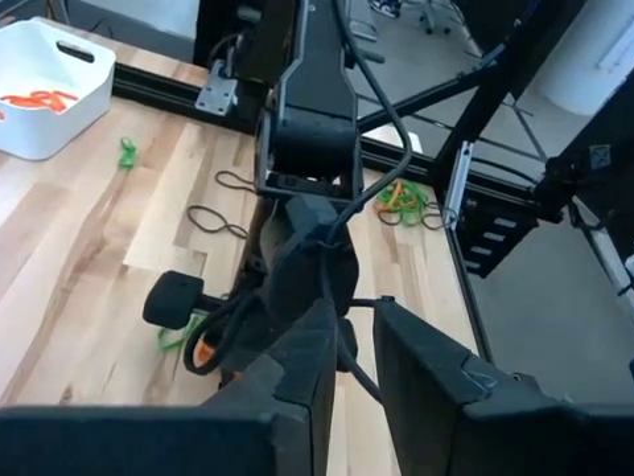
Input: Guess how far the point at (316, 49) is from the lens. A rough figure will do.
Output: 33 centimetres
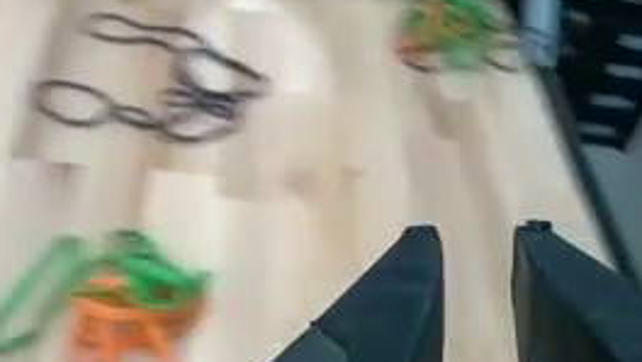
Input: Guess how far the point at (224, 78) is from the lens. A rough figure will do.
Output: 61 centimetres
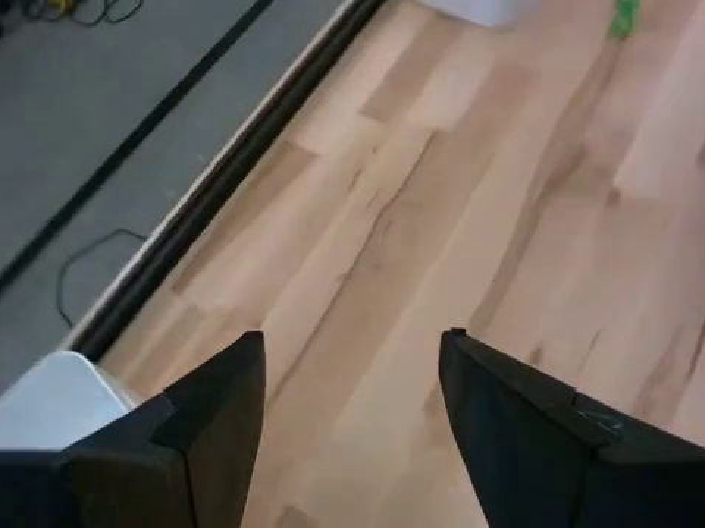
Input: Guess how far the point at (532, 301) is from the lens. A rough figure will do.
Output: 35 centimetres
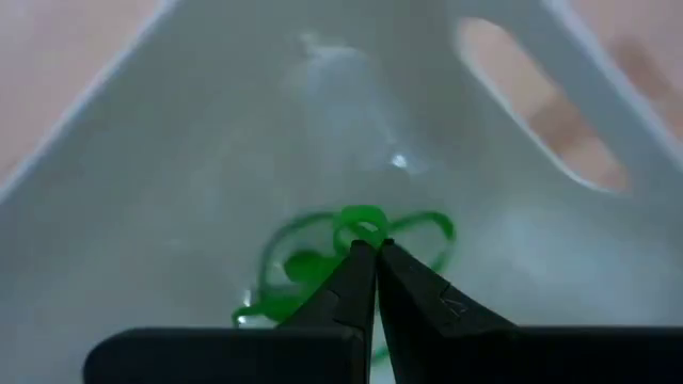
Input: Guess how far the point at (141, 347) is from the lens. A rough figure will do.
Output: 4 centimetres
